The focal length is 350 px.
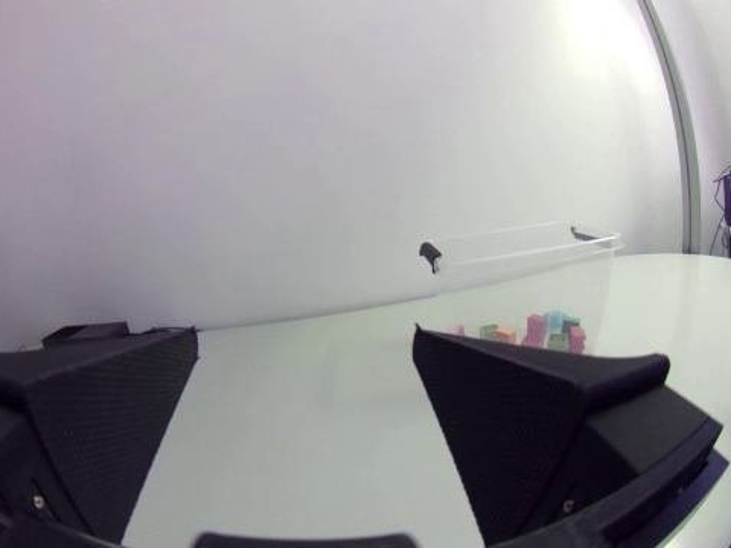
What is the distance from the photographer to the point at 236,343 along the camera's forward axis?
0.693 m

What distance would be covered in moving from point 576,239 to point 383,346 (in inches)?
15.34

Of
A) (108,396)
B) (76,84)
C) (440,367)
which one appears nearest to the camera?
(108,396)

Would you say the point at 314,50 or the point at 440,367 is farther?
the point at 314,50

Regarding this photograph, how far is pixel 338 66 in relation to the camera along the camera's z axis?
0.686 meters

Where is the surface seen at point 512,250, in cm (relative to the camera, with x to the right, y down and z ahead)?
(25.7, -3.6, 56.1)

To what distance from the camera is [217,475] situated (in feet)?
1.029

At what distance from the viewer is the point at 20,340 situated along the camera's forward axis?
0.689 metres

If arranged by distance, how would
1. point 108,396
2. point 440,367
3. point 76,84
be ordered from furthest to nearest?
point 76,84 → point 440,367 → point 108,396

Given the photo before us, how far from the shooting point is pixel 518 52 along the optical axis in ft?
2.436

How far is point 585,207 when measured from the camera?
87.2 centimetres

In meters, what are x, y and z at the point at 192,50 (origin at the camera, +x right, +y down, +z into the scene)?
(-0.385, -0.524, 0.608)

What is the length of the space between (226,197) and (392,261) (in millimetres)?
413

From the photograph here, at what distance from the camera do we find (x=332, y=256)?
792mm

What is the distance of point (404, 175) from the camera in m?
0.775

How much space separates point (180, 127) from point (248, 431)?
0.663 meters

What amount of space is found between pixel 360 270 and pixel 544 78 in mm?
755

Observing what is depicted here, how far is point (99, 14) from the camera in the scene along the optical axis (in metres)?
0.512

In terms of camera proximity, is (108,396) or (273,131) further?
(273,131)

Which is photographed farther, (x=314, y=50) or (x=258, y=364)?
(x=314, y=50)

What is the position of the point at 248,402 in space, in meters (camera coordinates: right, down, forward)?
(-0.165, 0.194, 0.466)

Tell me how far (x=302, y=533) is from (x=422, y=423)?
0.195m

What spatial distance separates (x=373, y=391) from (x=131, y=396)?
44.2 centimetres
